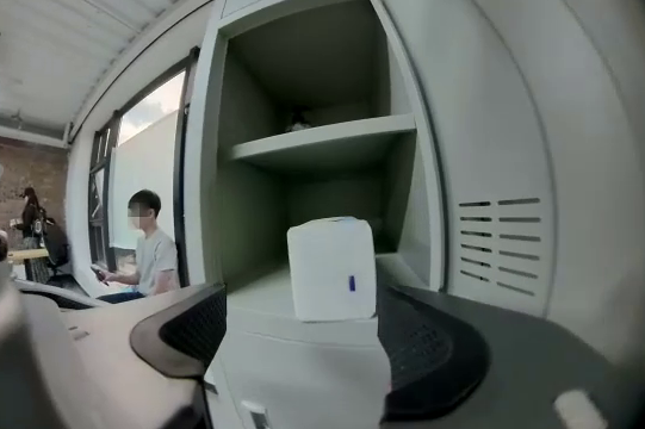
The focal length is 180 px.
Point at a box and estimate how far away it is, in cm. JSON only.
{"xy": [333, 271], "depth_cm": 15.1}
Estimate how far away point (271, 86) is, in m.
0.404
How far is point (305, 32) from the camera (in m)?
0.256
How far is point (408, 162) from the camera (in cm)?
23.3
